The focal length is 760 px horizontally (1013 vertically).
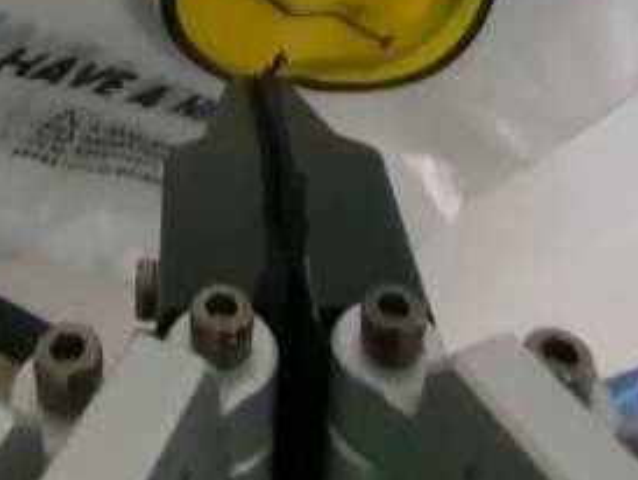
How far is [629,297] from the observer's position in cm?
58.9

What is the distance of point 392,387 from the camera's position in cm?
8.7

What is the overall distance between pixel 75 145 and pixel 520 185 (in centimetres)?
27.1

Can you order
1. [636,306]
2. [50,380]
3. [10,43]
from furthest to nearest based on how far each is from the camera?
[636,306] > [10,43] > [50,380]

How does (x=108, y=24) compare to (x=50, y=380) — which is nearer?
(x=50, y=380)

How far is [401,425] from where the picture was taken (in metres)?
0.086

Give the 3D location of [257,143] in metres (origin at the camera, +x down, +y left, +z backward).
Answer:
(-0.012, 0.010, -0.120)

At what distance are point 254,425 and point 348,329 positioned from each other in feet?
0.045

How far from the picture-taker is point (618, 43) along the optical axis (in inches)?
13.57

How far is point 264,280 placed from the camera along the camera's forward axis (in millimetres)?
99

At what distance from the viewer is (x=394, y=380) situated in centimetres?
8.8

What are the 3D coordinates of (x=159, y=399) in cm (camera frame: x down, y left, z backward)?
(1.1, 1.5, -7.2)

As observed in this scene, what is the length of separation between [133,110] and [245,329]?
0.235m

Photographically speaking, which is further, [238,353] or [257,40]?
[257,40]

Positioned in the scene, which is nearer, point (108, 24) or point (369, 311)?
point (369, 311)

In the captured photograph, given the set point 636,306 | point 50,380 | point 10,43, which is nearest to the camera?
point 50,380

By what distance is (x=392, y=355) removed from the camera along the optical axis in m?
0.089

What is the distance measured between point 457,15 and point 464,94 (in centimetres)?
4.1

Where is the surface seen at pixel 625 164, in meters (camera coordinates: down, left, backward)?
(-0.035, -0.173, -0.465)

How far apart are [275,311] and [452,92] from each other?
0.268 meters

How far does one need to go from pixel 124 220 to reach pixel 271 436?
293 mm

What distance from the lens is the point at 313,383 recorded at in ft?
0.313

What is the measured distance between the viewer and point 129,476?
0.064 metres
